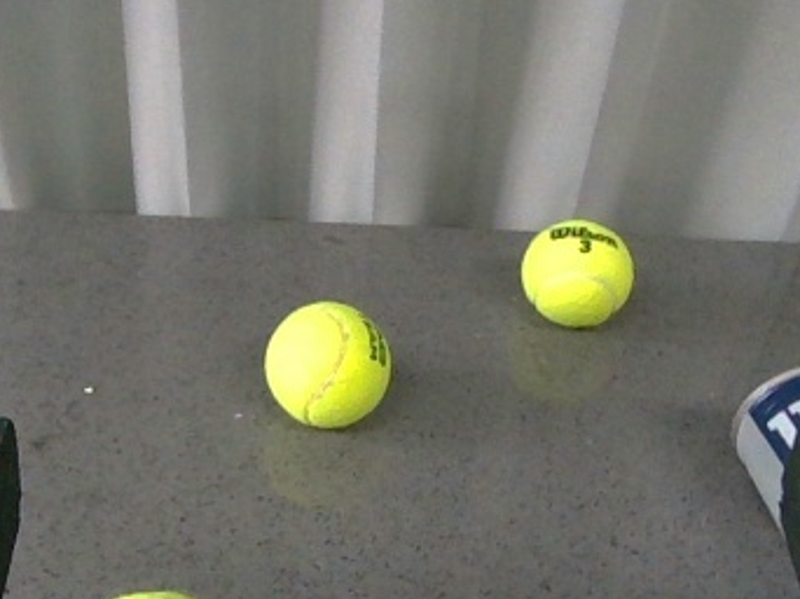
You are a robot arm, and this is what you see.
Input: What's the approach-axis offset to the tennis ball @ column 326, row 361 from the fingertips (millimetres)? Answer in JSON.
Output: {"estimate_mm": 312}
